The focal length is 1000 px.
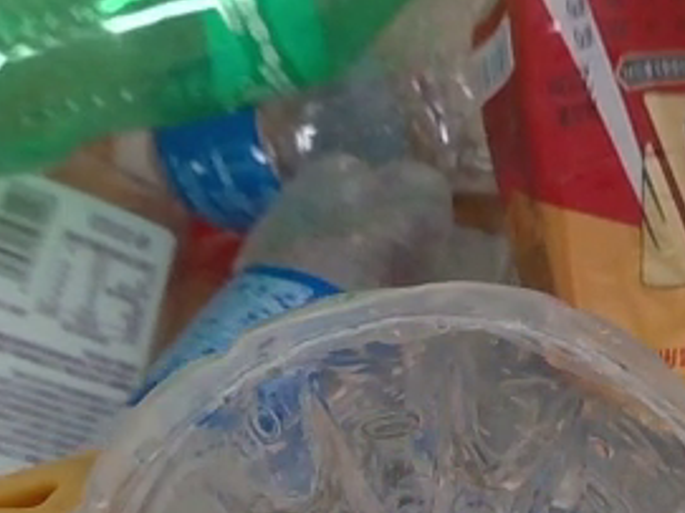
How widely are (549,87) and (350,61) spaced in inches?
2.57

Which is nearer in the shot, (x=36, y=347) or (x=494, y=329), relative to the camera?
(x=494, y=329)

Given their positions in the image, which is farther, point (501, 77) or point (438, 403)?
point (501, 77)

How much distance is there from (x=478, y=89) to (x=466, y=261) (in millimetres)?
44

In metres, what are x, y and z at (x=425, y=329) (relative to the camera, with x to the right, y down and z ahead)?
(0.007, 0.006, 0.086)

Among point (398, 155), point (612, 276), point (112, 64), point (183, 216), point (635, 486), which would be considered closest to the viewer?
point (635, 486)

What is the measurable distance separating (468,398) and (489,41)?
13.9 centimetres

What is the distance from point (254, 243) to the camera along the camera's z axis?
236 millimetres

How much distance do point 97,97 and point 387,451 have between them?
168mm

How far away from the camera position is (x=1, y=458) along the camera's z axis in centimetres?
24.1

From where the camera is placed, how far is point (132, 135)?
30.5 centimetres

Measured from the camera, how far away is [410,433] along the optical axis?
3.35 inches

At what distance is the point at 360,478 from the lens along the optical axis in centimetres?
8.4

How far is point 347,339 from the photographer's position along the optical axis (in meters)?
0.087

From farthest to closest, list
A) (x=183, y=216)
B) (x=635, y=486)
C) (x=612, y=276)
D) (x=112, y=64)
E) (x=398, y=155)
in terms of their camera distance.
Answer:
(x=183, y=216) → (x=398, y=155) → (x=112, y=64) → (x=612, y=276) → (x=635, y=486)

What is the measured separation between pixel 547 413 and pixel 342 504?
0.018 meters

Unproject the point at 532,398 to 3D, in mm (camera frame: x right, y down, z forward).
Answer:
(16, 12, 84)

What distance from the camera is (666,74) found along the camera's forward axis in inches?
6.99

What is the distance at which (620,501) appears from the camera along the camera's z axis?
8.1 cm

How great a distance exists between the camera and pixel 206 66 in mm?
222

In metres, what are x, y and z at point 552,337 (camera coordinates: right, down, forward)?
(0.018, 0.007, 0.085)

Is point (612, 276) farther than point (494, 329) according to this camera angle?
Yes

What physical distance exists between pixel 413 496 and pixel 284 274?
140 mm
